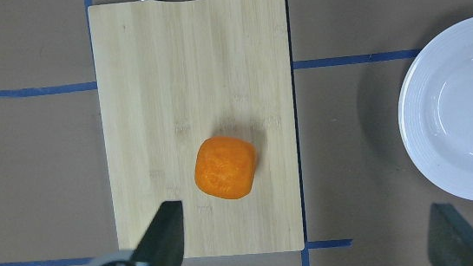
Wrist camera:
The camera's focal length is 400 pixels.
From the look of it, the orange at <226, 167> is 46 cm from the camera.
The width across the orange at <226, 167> works out to 7 cm.
